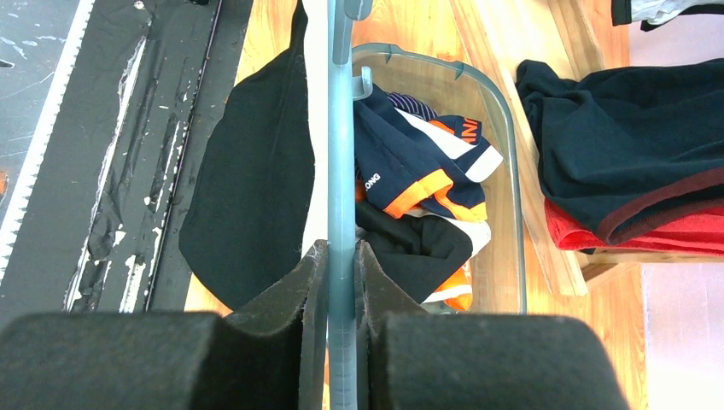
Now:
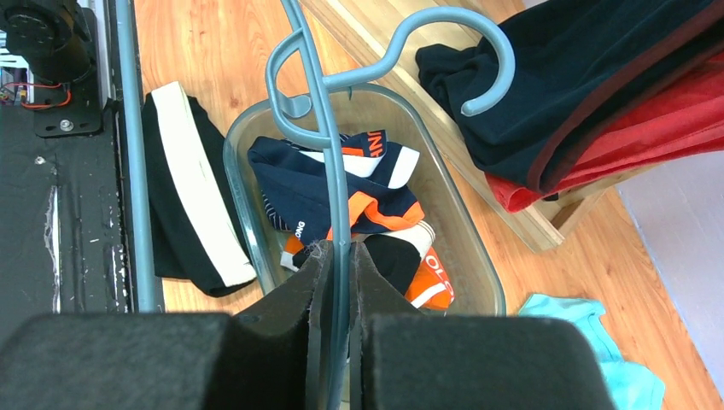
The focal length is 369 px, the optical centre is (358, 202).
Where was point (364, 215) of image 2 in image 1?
[435, 194]
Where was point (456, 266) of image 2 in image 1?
[482, 276]
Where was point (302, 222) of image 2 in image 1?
[378, 175]
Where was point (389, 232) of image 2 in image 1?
[453, 219]
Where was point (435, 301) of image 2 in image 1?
[461, 300]
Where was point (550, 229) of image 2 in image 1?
[579, 278]
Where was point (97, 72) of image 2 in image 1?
out of view
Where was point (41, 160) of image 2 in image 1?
[141, 5]
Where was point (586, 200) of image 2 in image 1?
[618, 266]
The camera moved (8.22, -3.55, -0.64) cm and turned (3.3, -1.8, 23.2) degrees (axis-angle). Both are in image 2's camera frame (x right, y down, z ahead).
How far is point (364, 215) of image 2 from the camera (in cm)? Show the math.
In image 1: (435, 194)
Lens distortion: small
Without the rotation = (435, 194) rotated by (-3.3, 1.8, -23.2) degrees = (442, 183)
Disparity in x = 442 - 364 = 78 px
Pixels from centre = 442 - 358 = 84 px
Depth = (focal length * move right - pixels from centre * move ahead) / disparity = (369 * 8.22 - 84 * (-0.64)) / 78 = (3033.18 - (-53.76)) / 78 = 3086.94 / 78 = 39.6 cm
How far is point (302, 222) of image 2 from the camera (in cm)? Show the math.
In image 1: (378, 175)
Lens distortion: small
Without the rotation = (378, 175) rotated by (-3.3, 1.8, -23.2) degrees = (381, 188)
Disparity in x = 381 - 302 = 79 px
Pixels from centre = 381 - 358 = 23 px
Depth = (focal length * move right - pixels from centre * move ahead) / disparity = (369 * 8.22 - 23 * (-0.64)) / 79 = (3033.18 - (-14.72)) / 79 = 3047.9 / 79 = 38.6 cm
